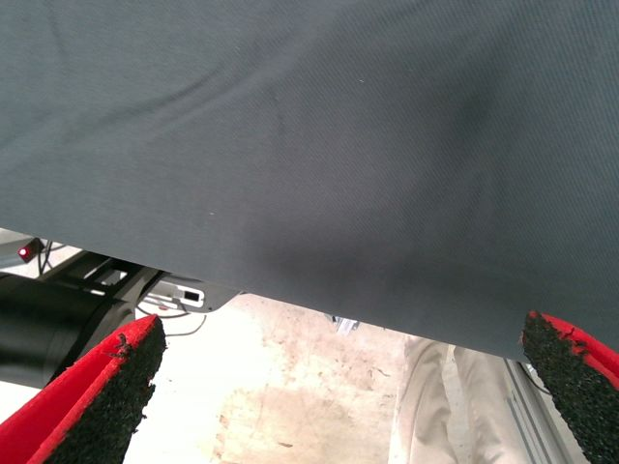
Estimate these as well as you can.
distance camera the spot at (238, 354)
approx. 154 centimetres
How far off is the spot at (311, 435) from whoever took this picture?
approx. 185 centimetres
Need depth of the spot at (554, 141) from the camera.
approx. 13 centimetres
